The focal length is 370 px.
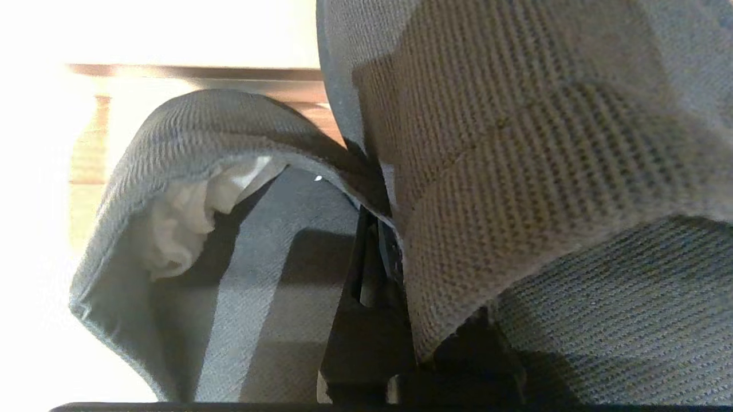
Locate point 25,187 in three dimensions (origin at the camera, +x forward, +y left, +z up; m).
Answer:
(0.232, 0.217, 0.012)

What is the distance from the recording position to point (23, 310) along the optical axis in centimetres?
23.6

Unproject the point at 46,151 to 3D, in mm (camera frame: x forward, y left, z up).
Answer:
(231, 203, 35)

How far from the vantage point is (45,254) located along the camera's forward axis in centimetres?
23.5

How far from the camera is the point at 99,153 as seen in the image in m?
0.234

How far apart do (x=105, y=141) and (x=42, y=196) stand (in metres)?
0.054

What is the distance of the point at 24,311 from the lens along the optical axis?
237mm

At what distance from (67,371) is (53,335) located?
0.026 meters

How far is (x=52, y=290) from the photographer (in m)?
0.237

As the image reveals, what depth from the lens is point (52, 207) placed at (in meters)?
0.234

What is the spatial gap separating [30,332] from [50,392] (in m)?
0.043

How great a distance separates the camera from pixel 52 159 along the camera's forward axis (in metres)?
0.232

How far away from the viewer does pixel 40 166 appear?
23.2 cm

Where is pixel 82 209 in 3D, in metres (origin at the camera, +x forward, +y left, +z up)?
(0.236, 0.184, -0.002)

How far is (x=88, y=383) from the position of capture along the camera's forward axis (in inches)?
9.59
